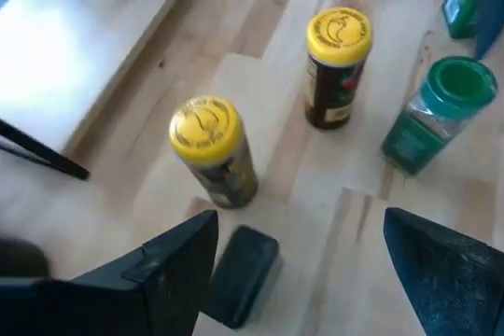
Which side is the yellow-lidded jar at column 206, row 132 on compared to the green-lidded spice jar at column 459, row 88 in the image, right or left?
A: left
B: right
A
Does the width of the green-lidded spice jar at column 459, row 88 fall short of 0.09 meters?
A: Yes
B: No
A
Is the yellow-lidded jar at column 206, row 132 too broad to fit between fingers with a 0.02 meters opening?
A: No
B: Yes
B
